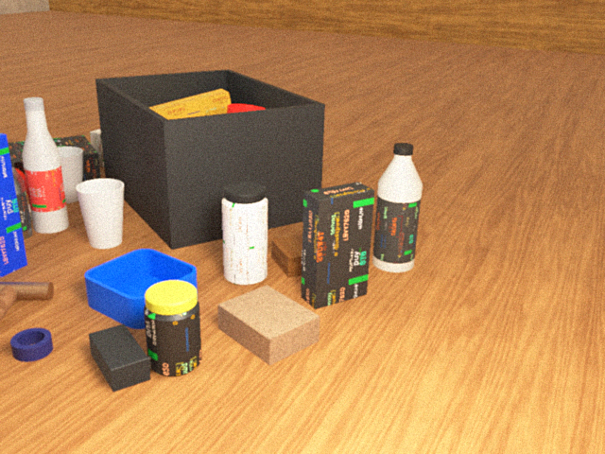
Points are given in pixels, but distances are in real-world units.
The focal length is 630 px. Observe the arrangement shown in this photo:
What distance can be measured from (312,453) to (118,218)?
22.85 inches

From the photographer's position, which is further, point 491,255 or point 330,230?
point 491,255

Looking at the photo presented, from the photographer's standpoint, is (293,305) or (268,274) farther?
(268,274)

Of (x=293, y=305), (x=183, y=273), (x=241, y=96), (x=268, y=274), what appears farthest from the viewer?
(x=241, y=96)

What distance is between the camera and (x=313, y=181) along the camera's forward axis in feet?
3.861

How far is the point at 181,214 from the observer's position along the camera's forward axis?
3.469ft

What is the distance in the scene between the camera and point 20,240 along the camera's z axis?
3.227ft

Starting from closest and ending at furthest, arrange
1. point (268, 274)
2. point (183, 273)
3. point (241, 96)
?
1. point (183, 273)
2. point (268, 274)
3. point (241, 96)

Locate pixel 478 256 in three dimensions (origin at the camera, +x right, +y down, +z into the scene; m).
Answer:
(0.300, 0.051, 1.077)

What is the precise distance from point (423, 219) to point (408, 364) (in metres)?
0.483

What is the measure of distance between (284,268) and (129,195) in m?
0.405

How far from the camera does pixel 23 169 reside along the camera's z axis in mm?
1298

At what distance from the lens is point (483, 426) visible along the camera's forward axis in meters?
0.687

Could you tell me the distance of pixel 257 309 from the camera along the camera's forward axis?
823 mm

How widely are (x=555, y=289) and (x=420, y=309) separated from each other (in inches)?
9.09

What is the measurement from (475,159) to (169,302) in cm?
109.3

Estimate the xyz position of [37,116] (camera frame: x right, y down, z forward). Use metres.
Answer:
(-0.442, -0.184, 1.056)

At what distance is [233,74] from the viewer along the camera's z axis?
140.0 cm

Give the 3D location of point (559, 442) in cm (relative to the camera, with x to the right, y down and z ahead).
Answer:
(27.0, 22.6, 66.7)

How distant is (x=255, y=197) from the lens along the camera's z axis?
0.908 metres

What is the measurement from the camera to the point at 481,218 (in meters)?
1.238

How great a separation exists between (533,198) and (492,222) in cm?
19.1
